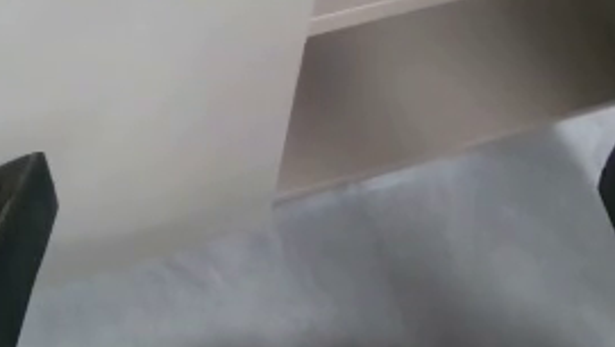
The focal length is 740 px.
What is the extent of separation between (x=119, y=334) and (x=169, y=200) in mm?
259

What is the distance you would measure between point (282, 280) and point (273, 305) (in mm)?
27

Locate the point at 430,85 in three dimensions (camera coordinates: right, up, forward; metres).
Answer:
(0.112, 0.081, 0.691)

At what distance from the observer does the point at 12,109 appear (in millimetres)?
319

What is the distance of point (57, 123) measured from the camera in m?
0.346

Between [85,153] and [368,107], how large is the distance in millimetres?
337

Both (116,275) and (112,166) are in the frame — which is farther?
(116,275)

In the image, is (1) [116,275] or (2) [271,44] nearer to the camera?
(2) [271,44]

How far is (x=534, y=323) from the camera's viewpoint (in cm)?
78.5

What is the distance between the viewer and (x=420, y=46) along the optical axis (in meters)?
0.697

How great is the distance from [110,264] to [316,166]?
0.197 metres

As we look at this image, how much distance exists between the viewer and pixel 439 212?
2.640 feet

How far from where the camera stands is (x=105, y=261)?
60.7 centimetres

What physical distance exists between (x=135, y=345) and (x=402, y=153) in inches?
12.58

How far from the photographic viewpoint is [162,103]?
367 mm

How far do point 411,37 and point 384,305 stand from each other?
10.73 inches

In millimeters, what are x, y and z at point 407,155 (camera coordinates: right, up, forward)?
(89, 16, 672)

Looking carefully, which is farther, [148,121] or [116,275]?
[116,275]

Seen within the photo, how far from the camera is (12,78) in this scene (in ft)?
0.973

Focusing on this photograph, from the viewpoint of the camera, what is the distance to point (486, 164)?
2.725 feet

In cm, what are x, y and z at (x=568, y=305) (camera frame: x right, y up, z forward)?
(27.8, -14.2, 79.6)
